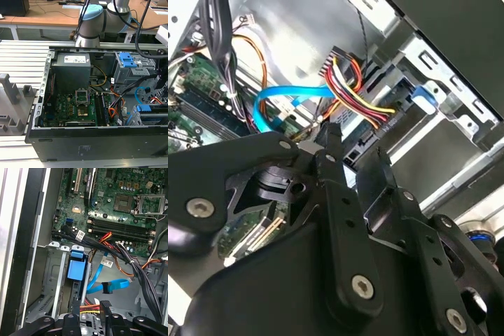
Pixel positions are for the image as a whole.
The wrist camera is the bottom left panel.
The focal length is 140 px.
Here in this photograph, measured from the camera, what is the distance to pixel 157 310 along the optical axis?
8.82 inches

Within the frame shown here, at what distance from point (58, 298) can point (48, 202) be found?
0.188 metres

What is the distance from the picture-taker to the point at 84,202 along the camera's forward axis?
0.966 feet

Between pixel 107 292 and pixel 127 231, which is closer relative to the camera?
pixel 107 292

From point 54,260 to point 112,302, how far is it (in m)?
0.181

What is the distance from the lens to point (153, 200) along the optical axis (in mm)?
339

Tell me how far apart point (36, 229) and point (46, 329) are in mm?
131

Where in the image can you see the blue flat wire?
[111,285]

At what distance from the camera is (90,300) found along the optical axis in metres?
0.352

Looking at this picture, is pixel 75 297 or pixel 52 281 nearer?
pixel 75 297

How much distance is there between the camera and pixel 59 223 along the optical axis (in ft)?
1.106

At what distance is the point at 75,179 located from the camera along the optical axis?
13.12 inches

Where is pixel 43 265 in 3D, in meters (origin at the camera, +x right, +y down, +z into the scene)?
(-0.096, 0.032, 0.331)

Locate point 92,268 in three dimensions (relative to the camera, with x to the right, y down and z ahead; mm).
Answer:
(22, 41, 351)

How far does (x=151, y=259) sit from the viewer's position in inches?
12.50

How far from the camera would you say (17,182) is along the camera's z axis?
0.358 m

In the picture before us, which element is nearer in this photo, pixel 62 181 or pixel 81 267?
pixel 81 267

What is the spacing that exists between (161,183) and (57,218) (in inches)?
10.55
